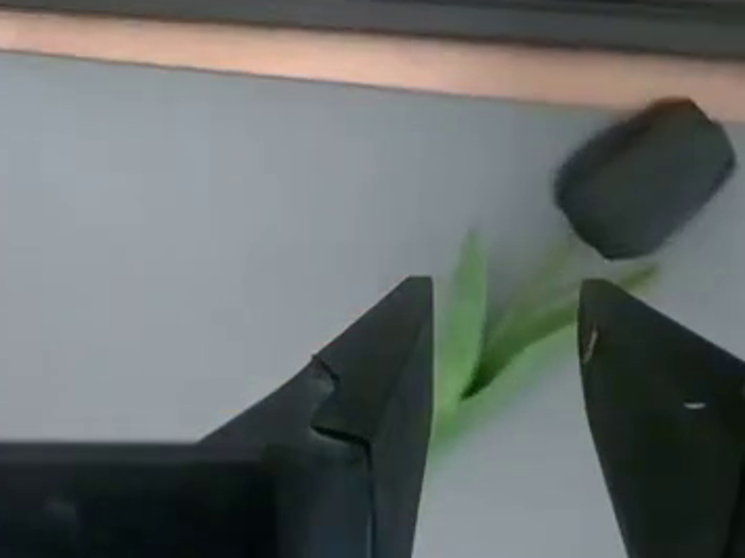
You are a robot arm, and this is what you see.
Teleop check — nudging the hand 44 mm forward, would it still be short of the green leaf seen at (460, 322)? Return a boolean.
true
How big a vertical shift, in the end effector's frame, aims the gripper at the green leaf seen at (460, 322)? In mm, please.
down: 51 mm
Could you work out how far sideways the hand must move to line up with the green leaf seen at (460, 322)? In mm, please.
left: 7 mm
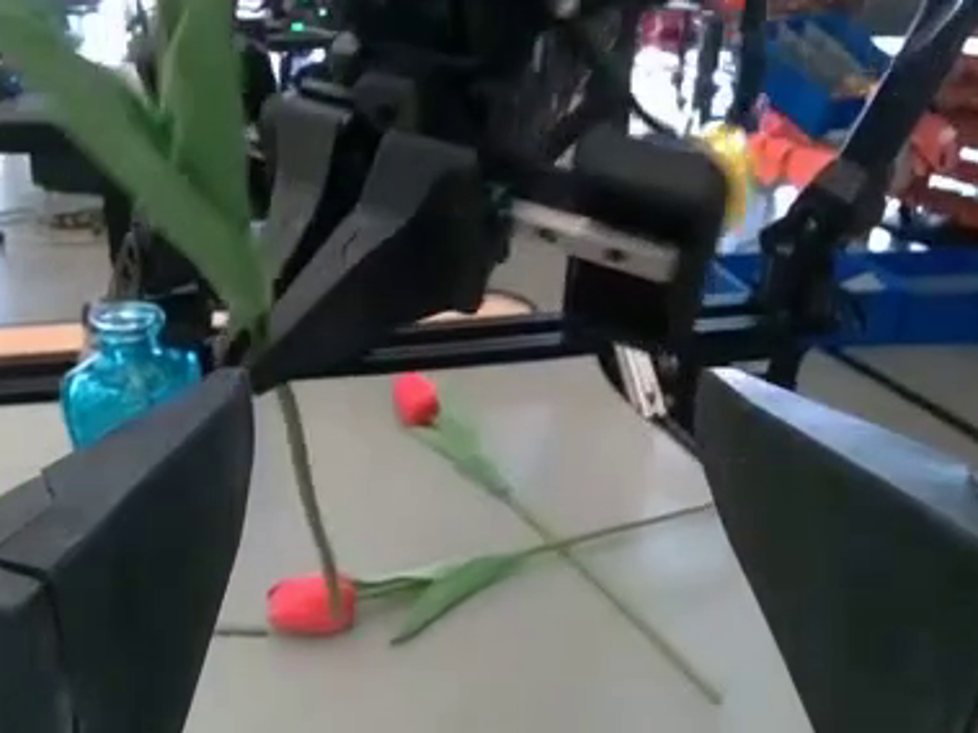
Teleop check — nudging the hand 200 mm forward, would it still be short of the long green leaf seen at (483, 569)? Return a boolean.
true
How big a vertical shift, in the end effector's frame, aims the gripper at the long green leaf seen at (483, 569)? In mm, please.
down: 275 mm
Could you work out how far sideways the hand must move to line up with the blue vase? In mm, please.
left: 178 mm
